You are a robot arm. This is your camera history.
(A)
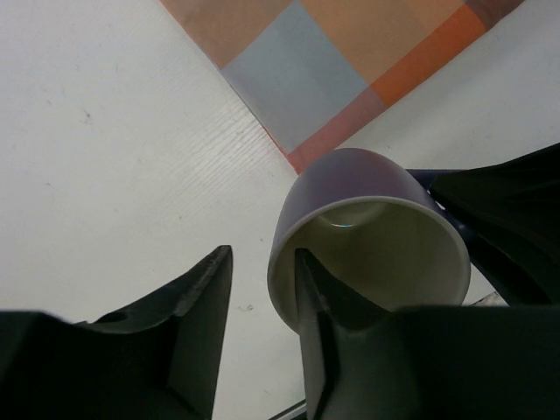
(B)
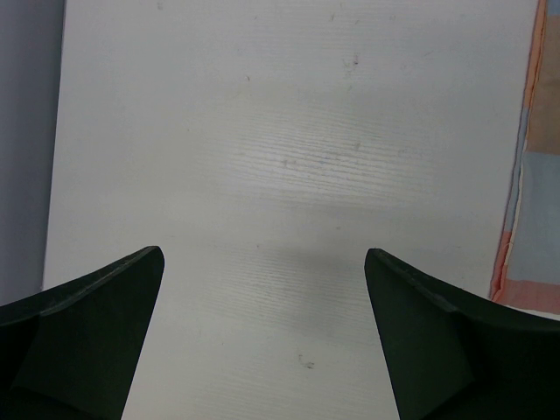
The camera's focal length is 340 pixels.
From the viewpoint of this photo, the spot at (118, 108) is 0.332m away.
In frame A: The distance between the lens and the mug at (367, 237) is 0.199m.
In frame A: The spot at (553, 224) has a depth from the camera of 0.105m.
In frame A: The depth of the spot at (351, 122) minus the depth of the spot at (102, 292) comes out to -0.084m.
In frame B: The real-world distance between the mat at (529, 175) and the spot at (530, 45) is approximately 0.103m.
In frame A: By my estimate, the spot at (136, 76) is 0.342m from the camera.
